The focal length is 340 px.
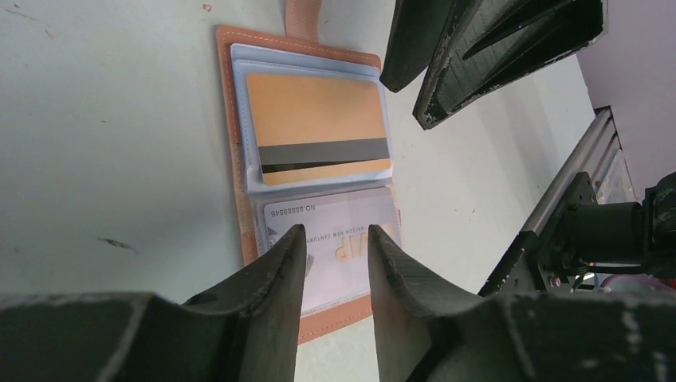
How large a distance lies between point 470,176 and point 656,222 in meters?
0.185

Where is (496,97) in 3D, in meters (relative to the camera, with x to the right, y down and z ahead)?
(0.153, -0.093, 0.332)

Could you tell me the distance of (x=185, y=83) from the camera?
15.3cm

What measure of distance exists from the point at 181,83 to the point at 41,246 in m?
0.083

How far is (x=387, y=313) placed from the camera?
0.281 ft

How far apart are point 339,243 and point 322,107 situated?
0.244 feet

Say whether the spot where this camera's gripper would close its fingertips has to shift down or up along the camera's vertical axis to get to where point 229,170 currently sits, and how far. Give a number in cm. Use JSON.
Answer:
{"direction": "up", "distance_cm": 2.8}

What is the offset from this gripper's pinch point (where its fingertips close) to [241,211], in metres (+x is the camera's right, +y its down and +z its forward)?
(-0.045, -0.009, 0.012)

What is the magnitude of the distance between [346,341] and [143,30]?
18.2 cm

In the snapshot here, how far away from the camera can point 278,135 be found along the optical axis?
0.166 meters

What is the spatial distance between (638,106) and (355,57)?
57.6 centimetres

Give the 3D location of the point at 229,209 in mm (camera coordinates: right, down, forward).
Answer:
(-51, 8, 159)

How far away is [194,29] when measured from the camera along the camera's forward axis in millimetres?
159

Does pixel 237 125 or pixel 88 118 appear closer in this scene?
pixel 88 118

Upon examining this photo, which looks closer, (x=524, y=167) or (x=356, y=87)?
(x=356, y=87)

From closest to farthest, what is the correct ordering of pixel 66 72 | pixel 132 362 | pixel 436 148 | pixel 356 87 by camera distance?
pixel 132 362 → pixel 66 72 → pixel 356 87 → pixel 436 148

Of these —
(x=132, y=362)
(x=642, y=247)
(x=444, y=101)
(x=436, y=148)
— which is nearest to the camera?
(x=132, y=362)

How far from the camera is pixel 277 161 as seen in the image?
0.165 meters

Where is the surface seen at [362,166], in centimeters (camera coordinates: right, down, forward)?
(1.3, -1.5, 19.8)

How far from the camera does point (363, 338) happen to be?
0.648 ft

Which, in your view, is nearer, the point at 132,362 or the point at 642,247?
the point at 132,362

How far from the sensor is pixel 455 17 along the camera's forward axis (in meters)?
0.136

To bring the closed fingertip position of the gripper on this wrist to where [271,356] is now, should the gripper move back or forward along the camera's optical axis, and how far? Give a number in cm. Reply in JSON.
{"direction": "back", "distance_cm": 7.8}

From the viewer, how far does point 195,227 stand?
14.9 cm

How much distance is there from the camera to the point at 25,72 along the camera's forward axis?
12.0 cm

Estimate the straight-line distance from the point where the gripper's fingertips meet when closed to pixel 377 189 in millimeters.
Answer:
67

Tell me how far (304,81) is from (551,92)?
14.81 inches
